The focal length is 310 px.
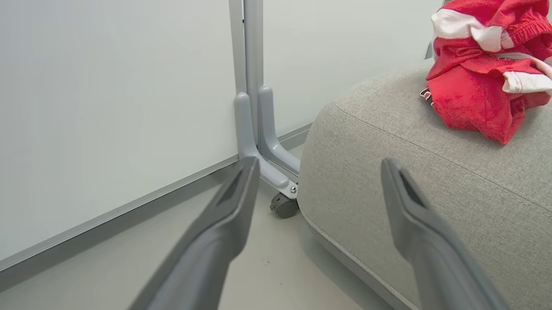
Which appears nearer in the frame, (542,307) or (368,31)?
(542,307)

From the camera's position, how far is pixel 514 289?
27.9 cm

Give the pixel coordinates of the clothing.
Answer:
(485, 62)

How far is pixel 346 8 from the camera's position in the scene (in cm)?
80.5

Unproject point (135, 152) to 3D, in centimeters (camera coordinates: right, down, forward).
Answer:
(-25.8, -0.4, 59.6)

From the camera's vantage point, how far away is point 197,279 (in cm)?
6.8

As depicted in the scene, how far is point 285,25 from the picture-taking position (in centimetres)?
69.6

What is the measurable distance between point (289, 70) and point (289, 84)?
0.121 ft

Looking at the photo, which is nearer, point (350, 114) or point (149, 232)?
point (350, 114)

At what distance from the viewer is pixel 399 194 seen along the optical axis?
0.276ft

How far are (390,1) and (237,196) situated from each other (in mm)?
1042

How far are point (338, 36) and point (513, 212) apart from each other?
2.238 ft

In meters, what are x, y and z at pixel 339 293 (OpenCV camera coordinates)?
(0.117, 0.253, 0.545)

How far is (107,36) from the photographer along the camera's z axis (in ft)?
1.590

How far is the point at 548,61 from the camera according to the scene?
1.057 ft

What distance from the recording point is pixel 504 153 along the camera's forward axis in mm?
309

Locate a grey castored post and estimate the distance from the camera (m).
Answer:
(251, 62), 0.685 m

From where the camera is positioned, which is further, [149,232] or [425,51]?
[425,51]

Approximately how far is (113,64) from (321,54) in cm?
51.2
